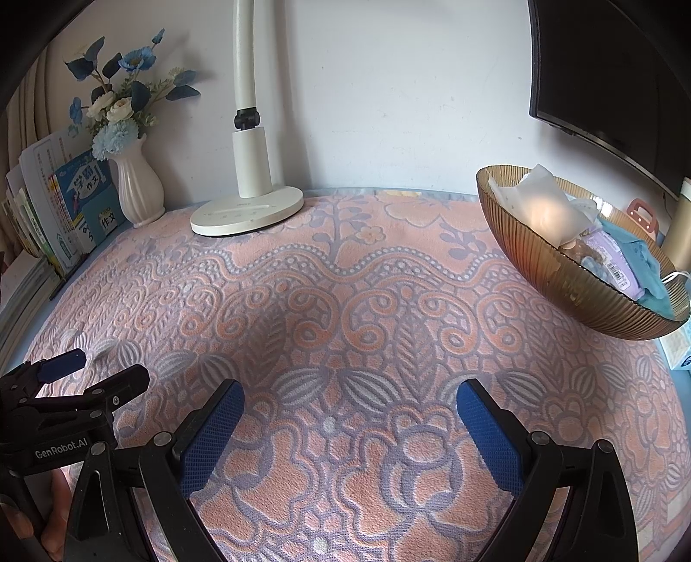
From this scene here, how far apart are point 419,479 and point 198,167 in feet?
1.66

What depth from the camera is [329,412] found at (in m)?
0.14

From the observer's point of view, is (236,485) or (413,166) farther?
(413,166)

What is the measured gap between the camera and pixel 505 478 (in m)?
0.06

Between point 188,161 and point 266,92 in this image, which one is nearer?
point 266,92

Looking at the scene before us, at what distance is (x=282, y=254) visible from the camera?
0.24 metres

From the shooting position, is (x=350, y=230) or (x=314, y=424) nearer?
(x=314, y=424)

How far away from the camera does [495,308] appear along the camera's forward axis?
0.602 feet

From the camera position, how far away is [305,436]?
4.96 inches

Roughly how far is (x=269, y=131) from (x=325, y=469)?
1.356 ft

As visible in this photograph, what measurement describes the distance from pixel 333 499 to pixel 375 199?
0.33 metres

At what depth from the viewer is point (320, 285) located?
0.21 metres

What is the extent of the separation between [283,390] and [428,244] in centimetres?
18.8

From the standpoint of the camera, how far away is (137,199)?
327mm

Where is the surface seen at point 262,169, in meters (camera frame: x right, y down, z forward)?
(-0.116, -0.185, 0.319)

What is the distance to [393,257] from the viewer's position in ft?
0.77

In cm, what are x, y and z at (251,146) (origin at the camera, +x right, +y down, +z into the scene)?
(-12.4, -20.5, 28.6)
